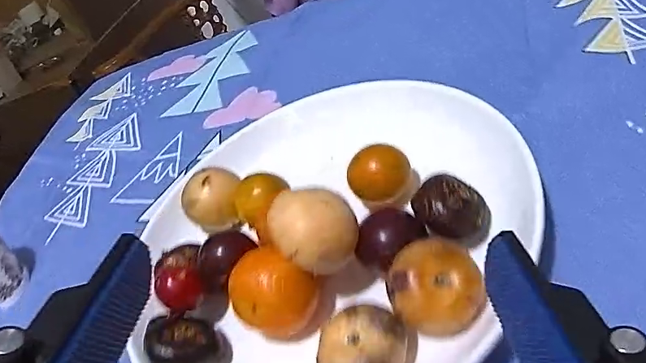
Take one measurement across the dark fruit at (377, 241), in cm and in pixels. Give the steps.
Actual size ≈ 3.5 cm
Edge pixels: (358, 259), (410, 213)
Apparent size = √((410 − 358)² + (259 − 213)²) = 69 px
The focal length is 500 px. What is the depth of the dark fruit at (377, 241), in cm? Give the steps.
Depth = focal length × actual size / apparent size = 500 × 3.5 / 69 = 25.4 cm
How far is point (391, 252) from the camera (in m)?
0.238
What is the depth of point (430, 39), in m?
0.433
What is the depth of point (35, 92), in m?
1.142
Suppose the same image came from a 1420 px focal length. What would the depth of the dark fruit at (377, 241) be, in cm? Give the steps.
Depth = focal length × actual size / apparent size = 1420 × 3.5 / 69 = 72.0 cm
